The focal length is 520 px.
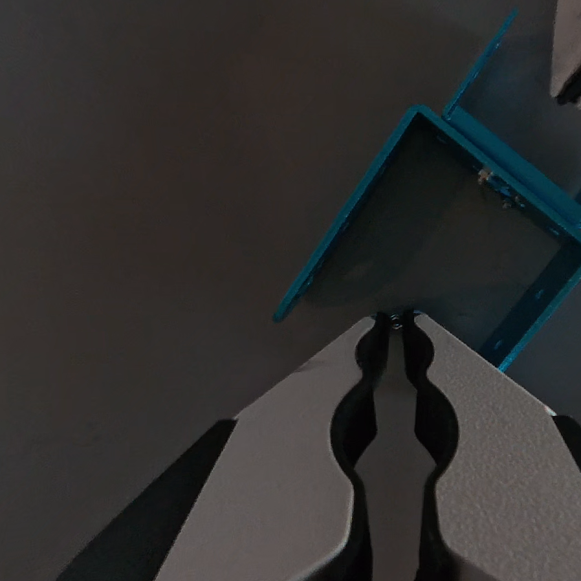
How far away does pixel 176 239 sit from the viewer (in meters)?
0.16

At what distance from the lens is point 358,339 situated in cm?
11.8

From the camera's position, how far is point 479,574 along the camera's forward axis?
0.06 m

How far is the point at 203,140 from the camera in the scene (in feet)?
0.52
